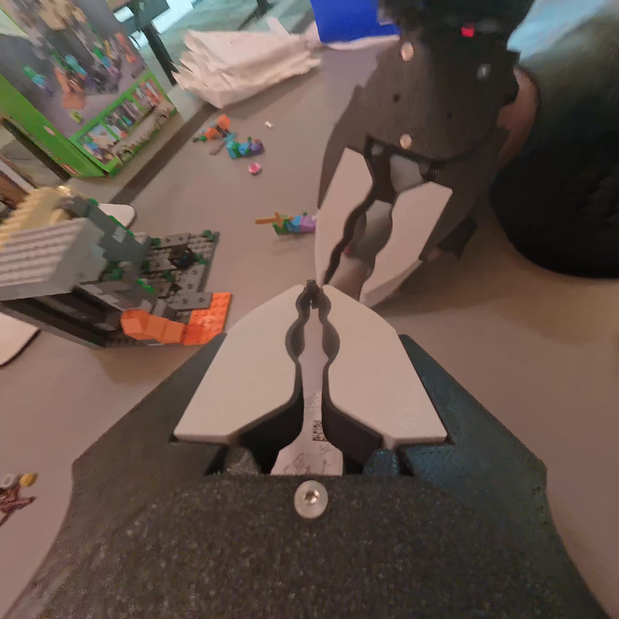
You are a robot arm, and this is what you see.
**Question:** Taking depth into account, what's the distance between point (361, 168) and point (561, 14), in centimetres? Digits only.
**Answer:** 45.1

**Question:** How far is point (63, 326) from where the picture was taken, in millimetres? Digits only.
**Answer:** 220

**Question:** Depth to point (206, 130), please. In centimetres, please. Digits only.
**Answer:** 40.4

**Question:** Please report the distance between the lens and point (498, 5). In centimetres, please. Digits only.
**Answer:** 11.0

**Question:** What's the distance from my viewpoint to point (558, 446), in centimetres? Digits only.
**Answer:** 13.7

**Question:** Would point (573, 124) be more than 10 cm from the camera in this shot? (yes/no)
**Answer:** yes

